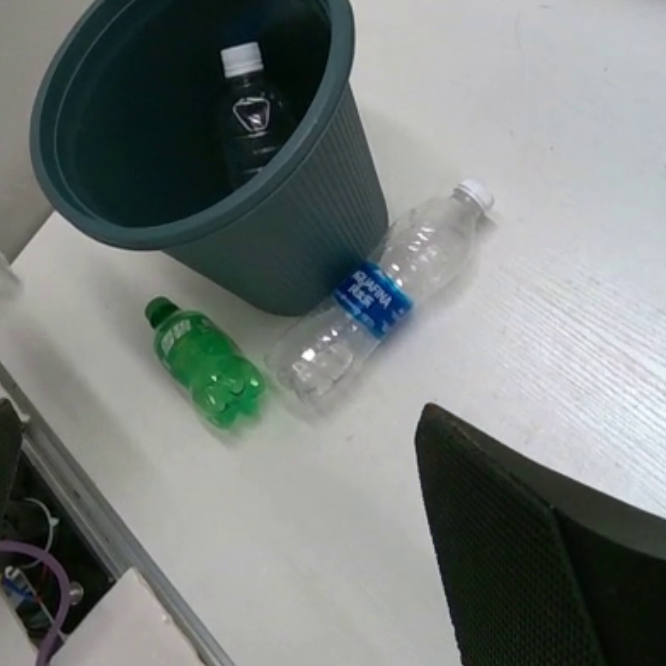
Suppose a half-photo thumbnail must exclude the green bottle at (x=205, y=367). Which half, left or right, should it show? -> Right
Suppose the gripper picks items starting from the bottom of the frame and working up. Which of the binned bottle at (x=247, y=104) or the green bottle at (x=205, y=367) does it pick first? -> The green bottle
